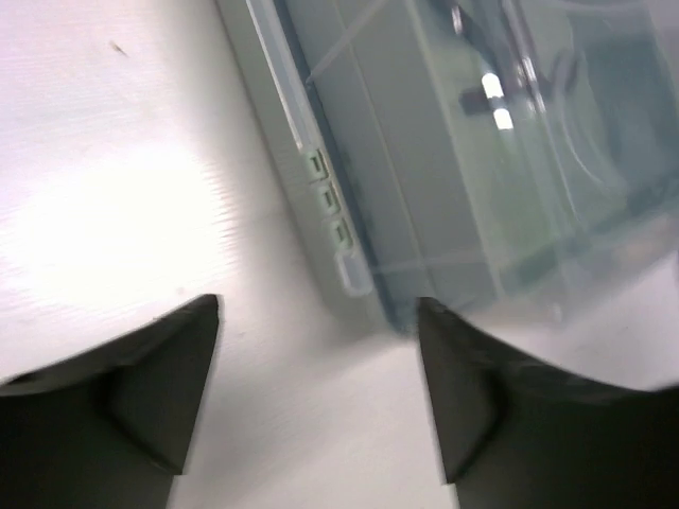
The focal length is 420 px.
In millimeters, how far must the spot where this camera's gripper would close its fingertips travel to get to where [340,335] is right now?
199

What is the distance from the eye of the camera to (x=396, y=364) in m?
0.362

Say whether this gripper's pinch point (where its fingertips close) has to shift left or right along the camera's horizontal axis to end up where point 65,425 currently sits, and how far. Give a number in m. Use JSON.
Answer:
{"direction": "left", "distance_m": 0.037}

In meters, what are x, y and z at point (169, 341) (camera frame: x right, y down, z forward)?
(-0.041, 0.021, 0.105)

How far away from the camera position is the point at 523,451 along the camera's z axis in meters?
0.067

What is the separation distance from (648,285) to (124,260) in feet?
1.937

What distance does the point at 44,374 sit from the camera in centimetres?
7.8

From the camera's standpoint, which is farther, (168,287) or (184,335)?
(168,287)

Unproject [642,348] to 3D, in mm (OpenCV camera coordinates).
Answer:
(377, 109, 499)

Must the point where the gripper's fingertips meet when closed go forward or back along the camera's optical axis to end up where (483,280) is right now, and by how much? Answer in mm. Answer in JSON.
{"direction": "forward", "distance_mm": 64}

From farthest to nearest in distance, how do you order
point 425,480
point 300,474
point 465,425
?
point 425,480
point 300,474
point 465,425

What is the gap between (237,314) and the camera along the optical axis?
1.019 feet

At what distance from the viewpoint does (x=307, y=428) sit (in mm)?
325

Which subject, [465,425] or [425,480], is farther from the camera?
[425,480]

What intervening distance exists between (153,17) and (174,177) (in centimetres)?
12.3

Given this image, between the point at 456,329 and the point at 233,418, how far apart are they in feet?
0.793

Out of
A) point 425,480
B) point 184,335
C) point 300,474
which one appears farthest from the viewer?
point 425,480

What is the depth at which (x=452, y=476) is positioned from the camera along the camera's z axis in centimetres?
10.5

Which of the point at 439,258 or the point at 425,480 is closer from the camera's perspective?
the point at 439,258

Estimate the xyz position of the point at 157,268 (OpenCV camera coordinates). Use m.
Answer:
(-0.122, 0.007, 0.292)

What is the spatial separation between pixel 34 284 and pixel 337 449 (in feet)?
0.814

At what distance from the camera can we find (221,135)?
31.9 cm

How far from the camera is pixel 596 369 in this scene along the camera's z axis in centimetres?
46.5

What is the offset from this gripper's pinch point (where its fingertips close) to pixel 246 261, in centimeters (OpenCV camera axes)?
(-5.9, -1.5, 16.8)

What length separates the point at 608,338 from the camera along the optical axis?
0.479 meters

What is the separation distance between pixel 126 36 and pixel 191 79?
51mm

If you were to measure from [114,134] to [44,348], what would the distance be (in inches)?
5.90
